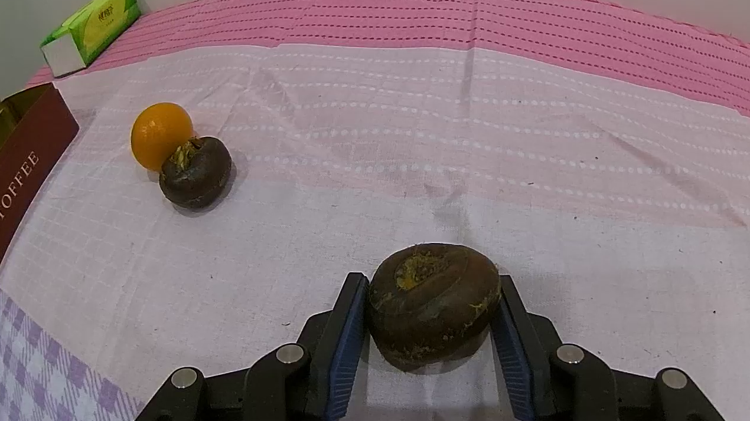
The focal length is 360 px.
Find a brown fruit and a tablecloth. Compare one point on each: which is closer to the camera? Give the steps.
Brown fruit: pixel (434, 306), depth ≈ 9.4 cm
Tablecloth: pixel (549, 147), depth ≈ 17.3 cm
Depths: 9.4 < 17.3
Closer: brown fruit
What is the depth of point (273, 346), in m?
0.110
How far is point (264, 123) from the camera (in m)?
0.184
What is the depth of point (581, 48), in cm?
24.6
